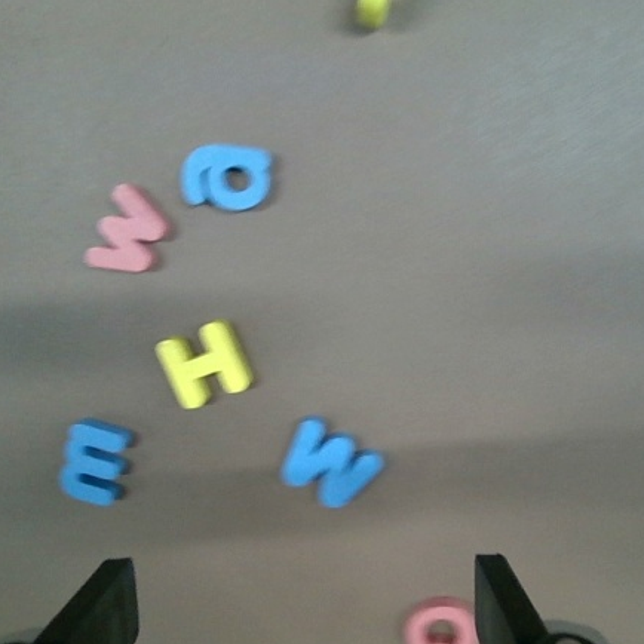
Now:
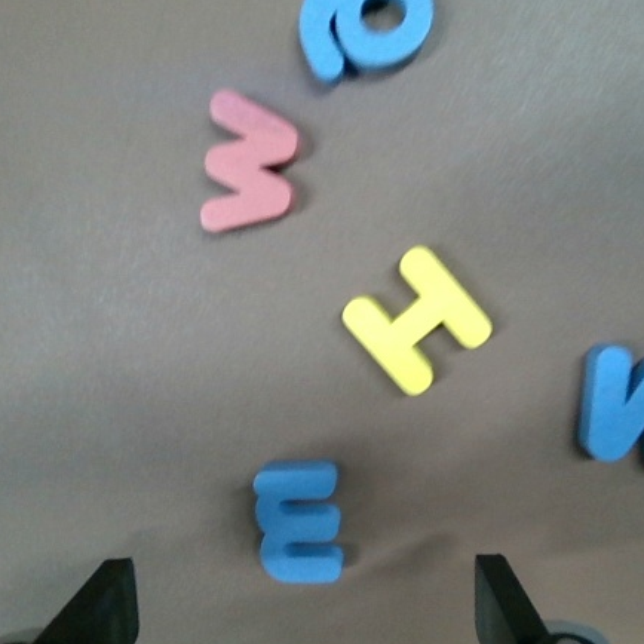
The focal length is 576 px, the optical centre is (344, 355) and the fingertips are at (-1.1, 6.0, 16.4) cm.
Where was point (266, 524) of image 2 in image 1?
[69, 457]
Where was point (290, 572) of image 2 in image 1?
[76, 490]
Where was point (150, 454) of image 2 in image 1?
[13, 384]
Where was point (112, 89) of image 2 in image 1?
[56, 150]
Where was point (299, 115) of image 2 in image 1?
[171, 214]
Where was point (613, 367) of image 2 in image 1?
[311, 431]
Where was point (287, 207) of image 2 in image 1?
[143, 268]
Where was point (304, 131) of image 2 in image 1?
[171, 226]
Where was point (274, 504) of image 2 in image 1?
[78, 446]
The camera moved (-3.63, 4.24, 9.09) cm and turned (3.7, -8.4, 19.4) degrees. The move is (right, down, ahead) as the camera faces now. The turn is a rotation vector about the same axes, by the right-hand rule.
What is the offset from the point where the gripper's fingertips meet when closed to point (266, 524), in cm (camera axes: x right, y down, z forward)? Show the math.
Match in image 1: (69, 457)
Lens distortion: small
With the camera's turn undone = (69, 457) rotated by (-3.7, 8.4, -19.4) degrees = (214, 558)
Shift in x = 214 − 266 = -52 px
Pixels from centre = 214 − 344 = -130 px
Depth = (focal length × move right − pixels from centre × move ahead) ÷ shift = (576 × (-3.63) − (-130) × 9.09) ÷ (-52) = (-2090.88 − (-1181.7)) ÷ (-52) = -909.18 ÷ (-52) = 17.5 cm
Right of the camera = (x − centre x) × depth ÷ focal length = (266 − 344) × 17.5 ÷ 576 = -2.4 cm
Down from the camera = (y − centre y) × depth ÷ focal length = (524 − 355) × 17.5 ÷ 576 = 5.1 cm
Offset = (right, down, depth) − fingertips = (-2.4, 5.1, 17.5) − (-1.1, 6.0, 16.4) = (-1.3, -0.9, 1.1) cm
Between the fingers? maybe
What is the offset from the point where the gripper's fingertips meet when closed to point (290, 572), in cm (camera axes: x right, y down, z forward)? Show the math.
Match in image 1: (76, 490)
Lens distortion: small
With the camera's turn undone = (76, 490) rotated by (-3.7, 8.4, -19.4) degrees = (230, 588)
Shift in x = 230 − 290 = -60 px
Pixels from centre = 230 − 344 = -114 px
Depth = (focal length × move right − pixels from centre × move ahead) ÷ shift = (576 × (-3.63) − (-114) × 9.09) ÷ (-60) = (-2090.88 − (-1036.26)) ÷ (-60) = -1054.62 ÷ (-60) = 17.6 cm
Right of the camera = (x − centre x) × depth ÷ focal length = (290 − 344) × 17.6 ÷ 576 = -1.7 cm
Down from the camera = (y − centre y) × depth ÷ focal length = (572 − 355) × 17.6 ÷ 576 = 6.6 cm
Offset = (right, down, depth) − fingertips = (-1.7, 6.6, 17.6) − (-1.1, 6.0, 16.4) = (-0.6, 0.6, 1.2) cm
Between the fingers? maybe
